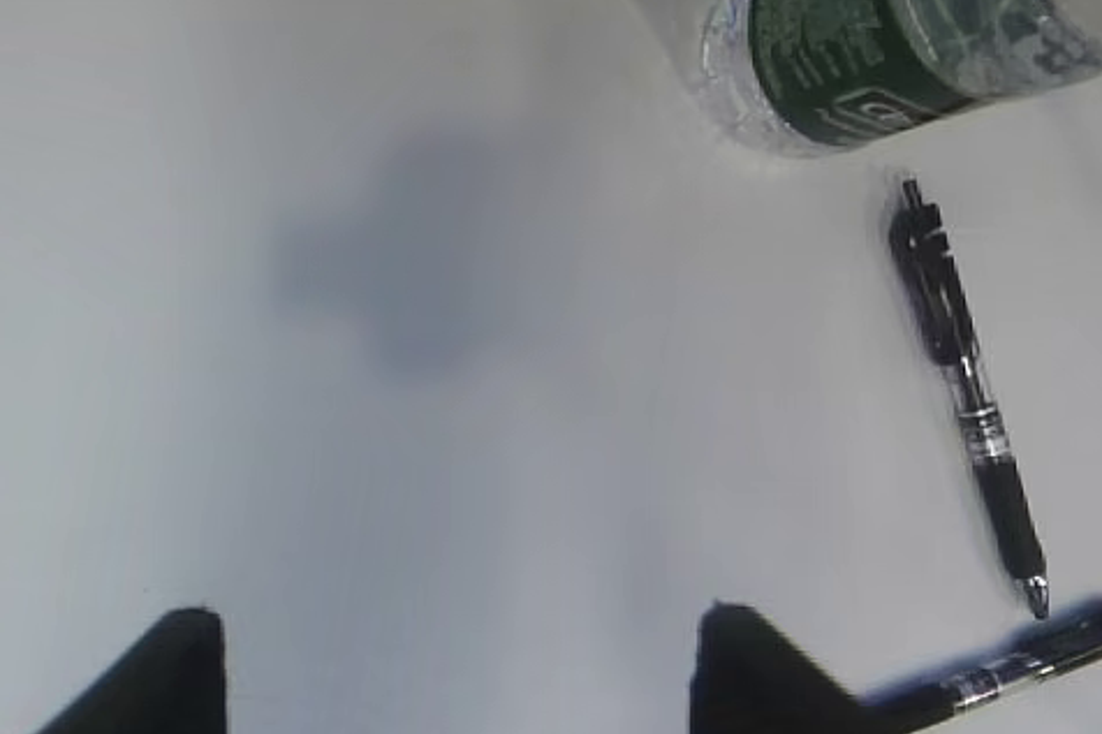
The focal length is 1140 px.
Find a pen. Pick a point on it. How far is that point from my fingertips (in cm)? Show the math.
Where the fingertips would meet: at (462, 692), depth: about 12.0 cm
Pen: at (920, 244), depth: about 35.2 cm
Ahead = object depth - fingertip depth = 35.2 - 12.0 = 23.2 cm
Right of the fingertips: about 14.5 cm
Down from the fingertips: about -7.7 cm
Straight-line distance = sqrt(ahead^2 + right^2 + down^2) = sqrt(23.2^2 + 14.5^2 + (-7.7)^2) = 28.4 cm
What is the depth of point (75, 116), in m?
0.278
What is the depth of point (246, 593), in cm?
29.1
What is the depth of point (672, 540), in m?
0.331
